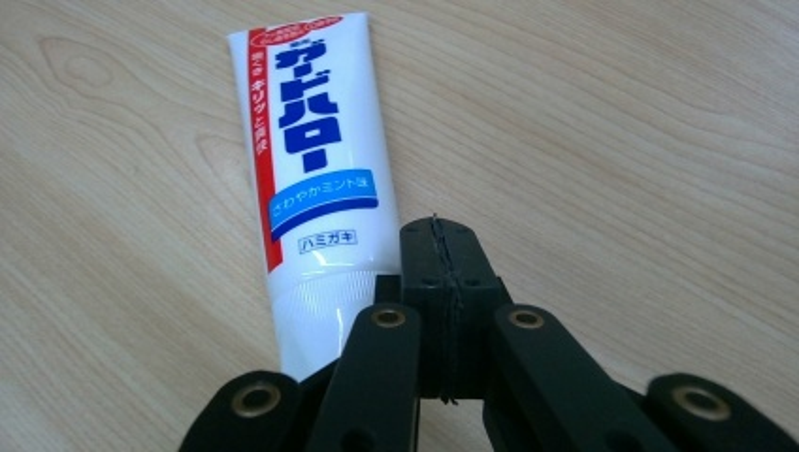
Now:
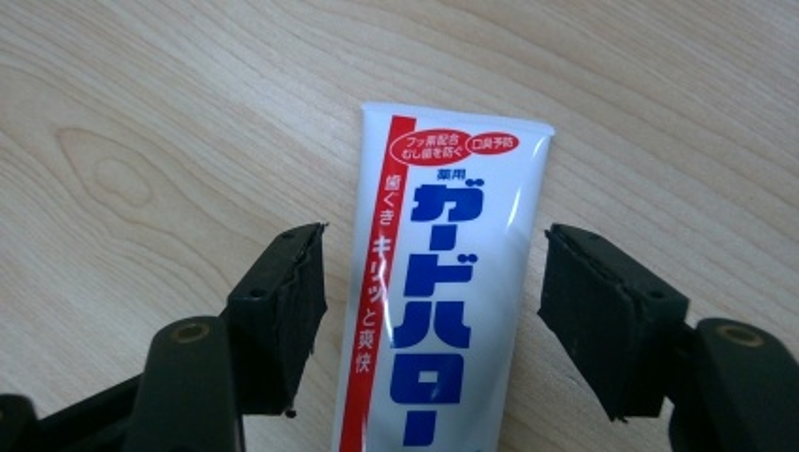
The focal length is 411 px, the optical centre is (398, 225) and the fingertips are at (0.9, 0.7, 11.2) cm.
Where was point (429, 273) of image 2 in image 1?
[297, 88]
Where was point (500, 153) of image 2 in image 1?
[331, 25]
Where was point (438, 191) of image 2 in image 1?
[292, 52]
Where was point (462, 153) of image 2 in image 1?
[304, 32]
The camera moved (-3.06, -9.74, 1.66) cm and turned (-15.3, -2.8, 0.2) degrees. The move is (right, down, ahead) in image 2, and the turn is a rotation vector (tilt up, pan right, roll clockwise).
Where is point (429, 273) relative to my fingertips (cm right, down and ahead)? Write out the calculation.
Same point in image 1: (297, 88)
Lens distortion: small
With the camera's turn undone = (297, 88) rotated by (15.3, 2.8, -0.2) degrees = (305, -46)
Disparity in y = -46 - 273 = -319 px
Pixels from centre = -46 - 225 = -271 px
Depth = (focal length * move down - pixels from centre * move ahead) / disparity = (411 * (-9.74) - (-271) * 1.66) / (-319) = (-4003.14 - (-449.86)) / (-319) = -3553.28 / (-319) = 11.1 cm
Right of the camera = (x - centre x) * depth / focal length = (429 - 398) * 11.1 / 411 = 0.8 cm
Down from the camera = (y - centre y) * depth / focal length = (273 - 225) * 11.1 / 411 = 1.3 cm
Offset = (right, down, depth) - fingertips = (0.8, 1.3, 11.1) - (0.9, 0.7, 11.2) = (-0.1, 0.6, -0.1) cm
Between the fingers? yes
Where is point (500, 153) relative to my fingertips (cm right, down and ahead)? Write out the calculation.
Same point in image 1: (331, 25)
Lens distortion: small
With the camera's turn undone = (331, 25) rotated by (15.3, 2.8, -0.2) degrees = (340, -133)
Disparity in y = -133 - 153 = -286 px
Pixels from centre = -133 - 225 = -358 px
Depth = (focal length * move down - pixels from centre * move ahead) / disparity = (411 * (-9.74) - (-358) * 1.66) / (-286) = (-4003.14 - (-594.28)) / (-286) = -3408.86 / (-286) = 11.9 cm
Right of the camera = (x - centre x) * depth / focal length = (500 - 398) * 11.9 / 411 = 3.0 cm
Down from the camera = (y - centre y) * depth / focal length = (153 - 225) * 11.9 / 411 = -2.1 cm
Offset = (right, down, depth) - fingertips = (3.0, -2.1, 11.9) - (0.9, 0.7, 11.2) = (2.1, -2.8, 0.7) cm
Between the fingers? no
